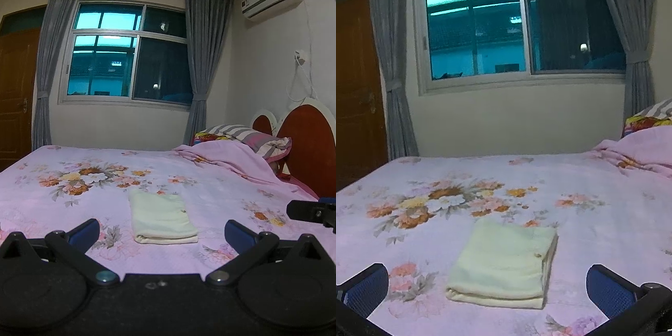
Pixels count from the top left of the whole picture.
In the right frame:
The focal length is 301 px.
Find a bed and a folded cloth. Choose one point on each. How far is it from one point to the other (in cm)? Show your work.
Bed: at (610, 238), depth: about 65.1 cm
Folded cloth: at (505, 266), depth: about 57.4 cm
Gap across the image: about 25.1 cm
Depth gap = 65.1 - 57.4 = 7.7 cm
Total distance = sqrt(gap across the image^2 + depth gap^2) = sqrt(25.1^2 + 7.7^2) = 26.3 cm
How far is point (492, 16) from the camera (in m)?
2.008
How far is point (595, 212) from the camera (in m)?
0.789
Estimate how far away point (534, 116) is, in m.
2.122
